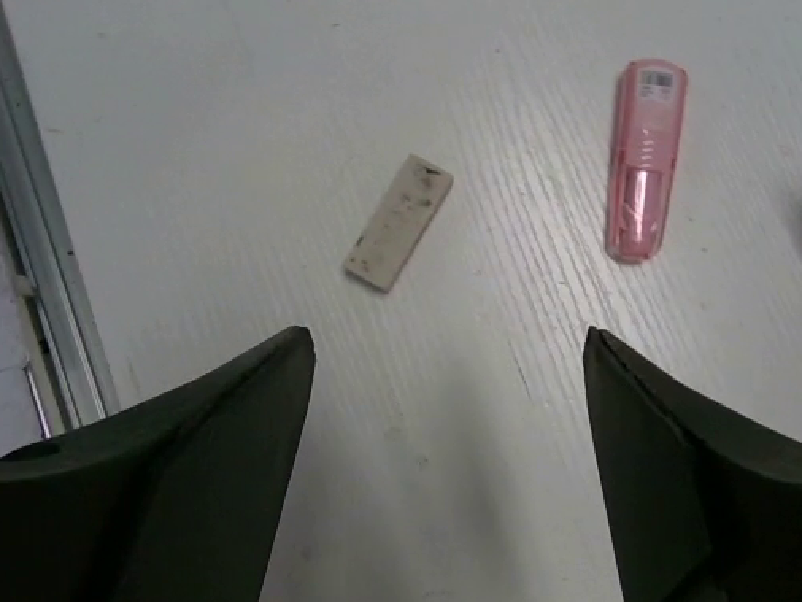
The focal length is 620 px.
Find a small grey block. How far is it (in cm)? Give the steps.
Position in the image: (418, 189)
Edges: (364, 280), (433, 165)
Size in pixels = √((433 − 364)² + (280 − 165)²) = 134 px
Physical size ≈ 5.4 cm
Distance = focal length × physical size / size in pixels = 620 × 5.4 / 134 = 25.0 cm
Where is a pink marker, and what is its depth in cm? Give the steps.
Position in the image: (651, 89)
Edges: (631, 260), (656, 58)
Size in pixels = √((656 − 631)² + (260 − 58)²) = 204 px
Physical size ≈ 8.5 cm
Distance = focal length × physical size / size in pixels = 620 × 8.5 / 204 = 25.8 cm
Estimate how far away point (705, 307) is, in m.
0.257
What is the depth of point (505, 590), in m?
0.240
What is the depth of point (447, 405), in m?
0.249
